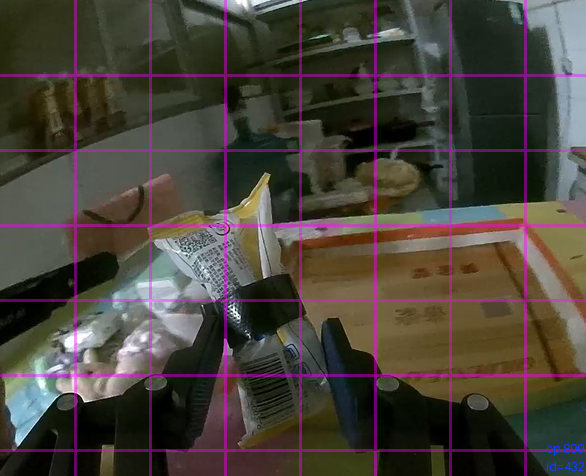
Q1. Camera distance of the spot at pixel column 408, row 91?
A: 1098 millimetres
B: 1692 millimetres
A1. B

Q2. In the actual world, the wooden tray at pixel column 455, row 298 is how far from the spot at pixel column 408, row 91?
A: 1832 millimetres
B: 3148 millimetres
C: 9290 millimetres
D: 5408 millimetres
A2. A

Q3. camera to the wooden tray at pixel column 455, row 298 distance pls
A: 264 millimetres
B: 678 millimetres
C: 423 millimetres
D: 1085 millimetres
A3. A

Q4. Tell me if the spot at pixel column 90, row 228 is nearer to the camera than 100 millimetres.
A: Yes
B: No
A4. B

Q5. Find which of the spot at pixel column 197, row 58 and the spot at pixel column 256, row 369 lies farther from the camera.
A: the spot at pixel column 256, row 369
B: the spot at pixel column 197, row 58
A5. B

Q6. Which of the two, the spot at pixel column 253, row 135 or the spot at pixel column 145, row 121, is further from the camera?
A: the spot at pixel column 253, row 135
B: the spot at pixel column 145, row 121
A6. A

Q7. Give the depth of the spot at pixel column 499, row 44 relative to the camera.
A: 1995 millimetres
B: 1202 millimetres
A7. B

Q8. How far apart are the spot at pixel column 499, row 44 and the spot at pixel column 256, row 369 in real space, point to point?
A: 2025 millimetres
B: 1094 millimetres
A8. A

